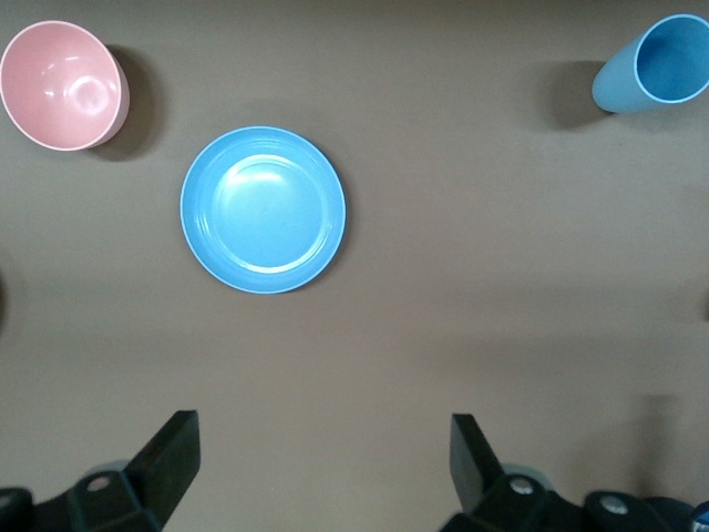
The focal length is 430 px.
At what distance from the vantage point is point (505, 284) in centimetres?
54.0

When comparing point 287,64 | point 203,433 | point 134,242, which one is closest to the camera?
point 287,64

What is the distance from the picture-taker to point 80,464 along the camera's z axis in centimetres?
60.0

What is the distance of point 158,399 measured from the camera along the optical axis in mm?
581

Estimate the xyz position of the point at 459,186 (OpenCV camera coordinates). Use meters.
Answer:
(0.124, -0.099, 0.523)

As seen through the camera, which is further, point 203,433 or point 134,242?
point 203,433

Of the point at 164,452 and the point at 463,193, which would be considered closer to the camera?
the point at 164,452

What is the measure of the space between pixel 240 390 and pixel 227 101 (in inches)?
14.61

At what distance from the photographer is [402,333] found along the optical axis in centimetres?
55.4

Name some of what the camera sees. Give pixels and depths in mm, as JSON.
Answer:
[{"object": "blue plate", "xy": [263, 208], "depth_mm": 531}, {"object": "pink bowl", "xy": [62, 85], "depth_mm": 503}, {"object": "blue cup", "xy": [651, 65], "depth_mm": 467}]

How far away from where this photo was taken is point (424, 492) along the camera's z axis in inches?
23.20

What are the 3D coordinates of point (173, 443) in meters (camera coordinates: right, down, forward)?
(-0.055, 0.053, 0.127)

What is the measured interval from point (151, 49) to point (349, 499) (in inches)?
25.10

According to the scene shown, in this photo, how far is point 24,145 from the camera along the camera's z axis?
0.532 meters

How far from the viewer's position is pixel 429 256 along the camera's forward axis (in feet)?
1.765

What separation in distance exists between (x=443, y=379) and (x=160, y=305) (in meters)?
0.384

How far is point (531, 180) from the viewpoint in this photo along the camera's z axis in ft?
1.703

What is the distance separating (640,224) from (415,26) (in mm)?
363
